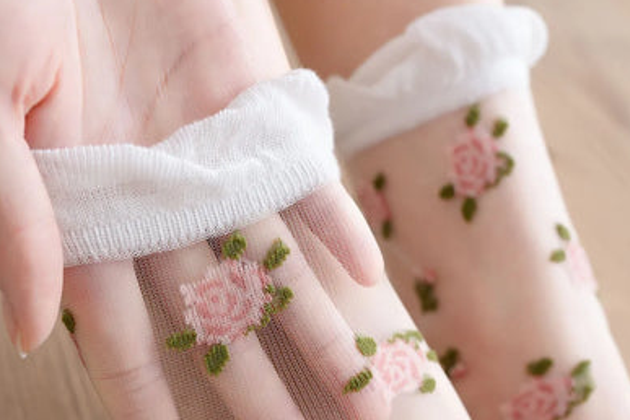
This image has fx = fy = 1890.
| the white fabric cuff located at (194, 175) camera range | 19.4 inches. |
